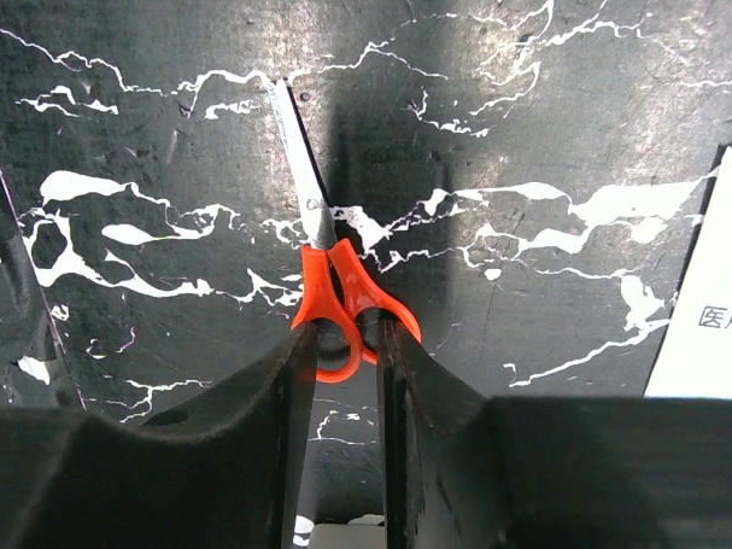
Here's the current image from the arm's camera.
<question>Depth comparison between pixel (182,336) and pixel (531,42): which is farther?</question>
<answer>The farther one is pixel (182,336).</answer>
<question>Which is at a greater distance from the camera, pixel (47,287) or pixel (470,168)?</question>
<answer>Pixel (47,287) is the farther one.</answer>
<question>Need to know how much deeper pixel (109,392) is than pixel (65,454). Roughly is fine.</question>
<answer>About 14 cm further away.</answer>
<question>At what distance from the camera does pixel (62,284) appear? Roughly is fine.</question>
<answer>The camera is 15 cm from pixel (62,284).</answer>
<question>what's the real distance pixel (531,42) to pixel (47,287)
Roughly is fine.</question>
<answer>About 16 cm, straight-line.</answer>
